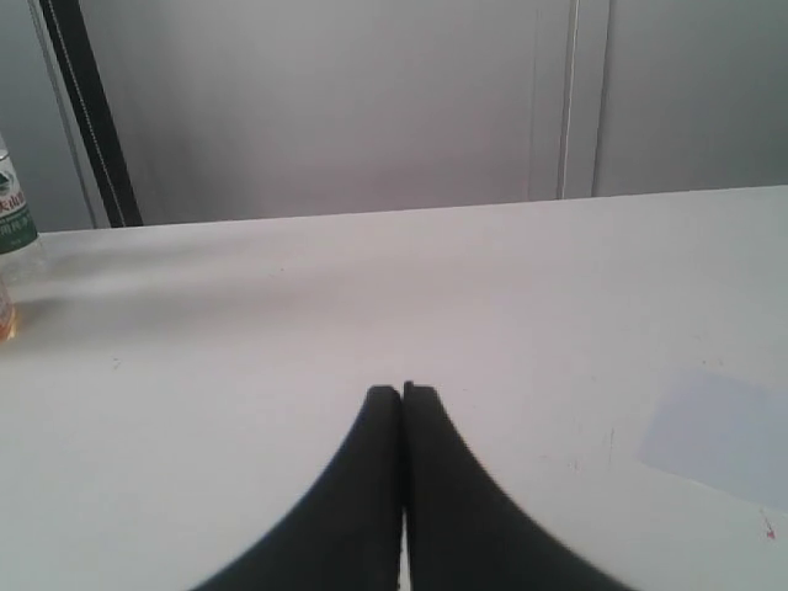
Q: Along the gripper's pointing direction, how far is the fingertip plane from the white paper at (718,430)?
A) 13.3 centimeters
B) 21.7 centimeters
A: B) 21.7 centimeters
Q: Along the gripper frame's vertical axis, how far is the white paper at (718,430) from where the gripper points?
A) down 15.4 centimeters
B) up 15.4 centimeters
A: A) down 15.4 centimeters
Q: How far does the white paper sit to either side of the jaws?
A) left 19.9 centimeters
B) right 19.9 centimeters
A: B) right 19.9 centimeters
